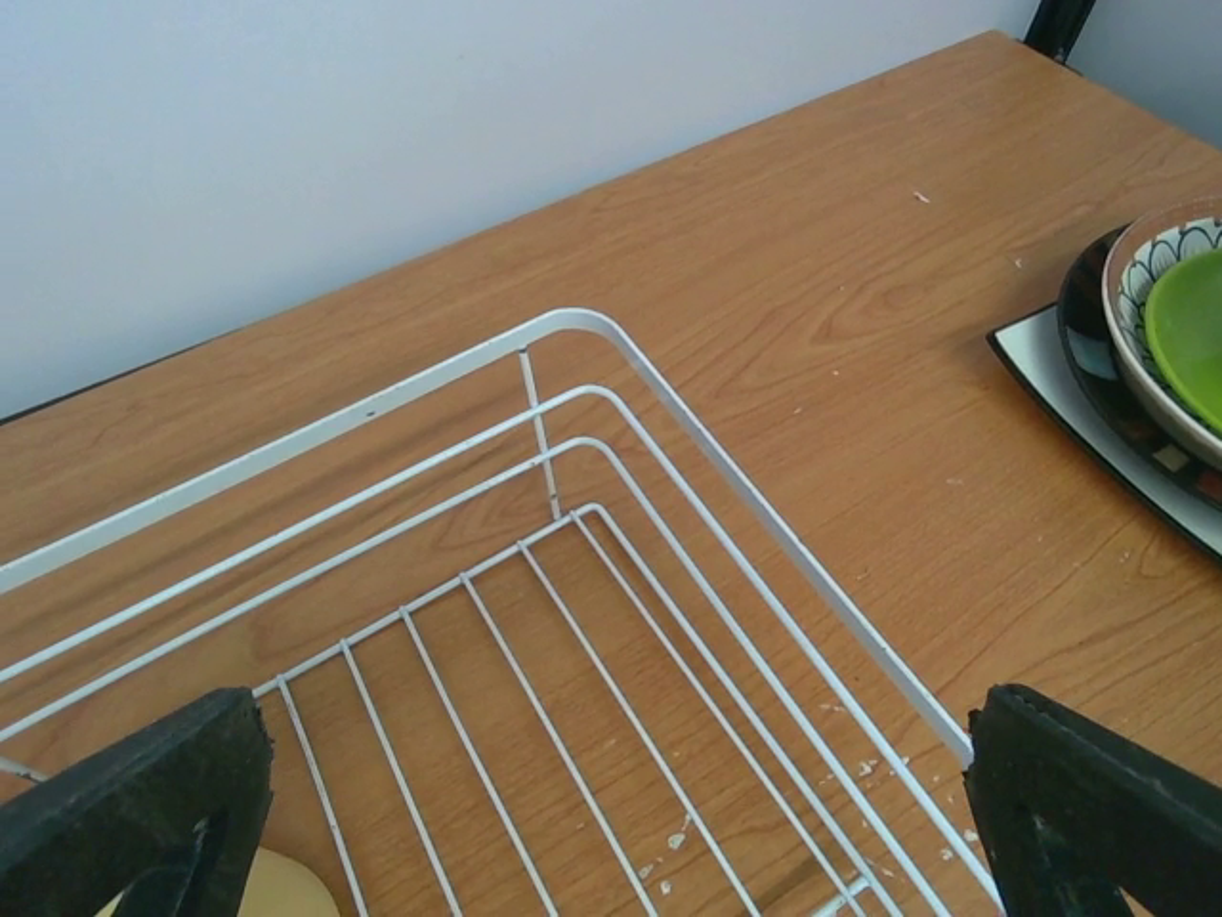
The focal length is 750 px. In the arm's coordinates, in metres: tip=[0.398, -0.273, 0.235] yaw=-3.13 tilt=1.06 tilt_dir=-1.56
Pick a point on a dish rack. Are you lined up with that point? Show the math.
Dish rack: at (604, 717)
Spot straight below the gripper: (619, 909)
Offset right in the picture ~ -0.006 m
Offset up in the picture ~ 0.070 m
Picture right, in the arm's axes = (cos(yaw), sin(yaw)) = (cos(-3.13), sin(-3.13)) = (-1.000, -0.012)
Picture up, in the arm's axes = (-sin(yaw), cos(yaw)) = (0.012, -1.000)
Move = offset right * picture right + offset up * picture up = -0.006 * (-1.000, -0.012) + 0.070 * (0.012, -1.000) = (0.007, -0.070) m
Goal = tip + move = (0.398, -0.273) + (0.007, -0.070) = (0.405, -0.343) m
Distance to move = sqrt(0.007**2 + (-0.070)**2) = 0.070 m
Lined up (within 0.02 m)? 0.070 >= 0.02, so no
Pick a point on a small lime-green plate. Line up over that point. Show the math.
Small lime-green plate: at (1186, 297)
Spot straight below the gripper: (619, 909)
Offset right in the picture ~ 0.292 m
Offset up in the picture ~ 0.263 m
Picture right, in the arm's axes = (cos(yaw), sin(yaw)) = (cos(-3.13), sin(-3.13)) = (-1.000, -0.012)
Picture up, in the arm's axes = (-sin(yaw), cos(yaw)) = (0.012, -1.000)
Move = offset right * picture right + offset up * picture up = 0.292 * (-1.000, -0.012) + 0.263 * (0.012, -1.000) = (-0.289, -0.267) m
Goal = tip + move = (0.398, -0.273) + (-0.289, -0.267) = (0.109, -0.540) m
Distance to move = sqrt((-0.289)**2 + (-0.267)**2) = 0.393 m
Lined up to begin with (within 0.02 m)? 0.393 >= 0.02, so no
